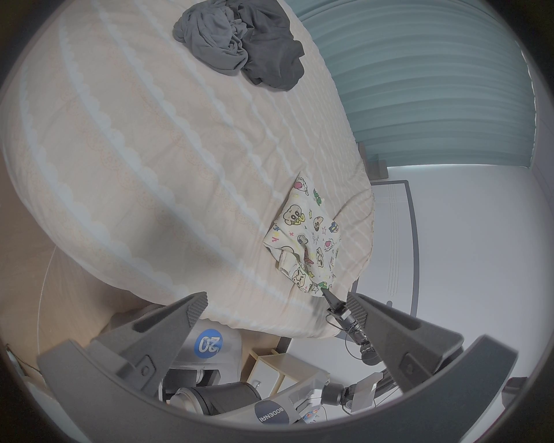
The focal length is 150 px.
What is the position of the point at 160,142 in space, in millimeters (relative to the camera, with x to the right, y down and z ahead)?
(-135, -92, 135)

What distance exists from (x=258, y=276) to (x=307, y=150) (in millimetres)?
356

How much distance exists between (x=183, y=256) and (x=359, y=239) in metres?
0.811

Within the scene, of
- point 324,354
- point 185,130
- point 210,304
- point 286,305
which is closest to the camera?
point 185,130

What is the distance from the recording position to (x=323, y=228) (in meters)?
0.413

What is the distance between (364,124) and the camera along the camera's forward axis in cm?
123.8

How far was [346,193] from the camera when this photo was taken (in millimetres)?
718

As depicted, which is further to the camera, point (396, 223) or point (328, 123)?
point (396, 223)

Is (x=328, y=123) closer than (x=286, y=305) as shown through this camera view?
No

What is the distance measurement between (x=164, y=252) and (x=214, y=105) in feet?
0.728

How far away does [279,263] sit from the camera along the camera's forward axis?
0.292m

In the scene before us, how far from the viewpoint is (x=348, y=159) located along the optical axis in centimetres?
83.7

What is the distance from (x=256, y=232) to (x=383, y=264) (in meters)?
1.083

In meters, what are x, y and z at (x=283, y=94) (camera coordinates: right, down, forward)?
(0.020, -0.338, 0.324)

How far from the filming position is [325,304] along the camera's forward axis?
520mm

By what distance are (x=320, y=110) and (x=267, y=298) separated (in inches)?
27.24

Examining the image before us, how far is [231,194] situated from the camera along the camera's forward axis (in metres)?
0.217

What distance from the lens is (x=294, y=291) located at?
1.153 ft

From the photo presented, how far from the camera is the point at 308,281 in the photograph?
0.377 m

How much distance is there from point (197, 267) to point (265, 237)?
12.6 centimetres

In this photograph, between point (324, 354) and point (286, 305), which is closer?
point (286, 305)

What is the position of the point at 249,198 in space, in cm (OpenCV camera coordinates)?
(-4.4, -3.8, 24.5)

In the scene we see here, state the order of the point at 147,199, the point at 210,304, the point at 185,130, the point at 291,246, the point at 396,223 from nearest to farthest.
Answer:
the point at 147,199
the point at 185,130
the point at 210,304
the point at 291,246
the point at 396,223
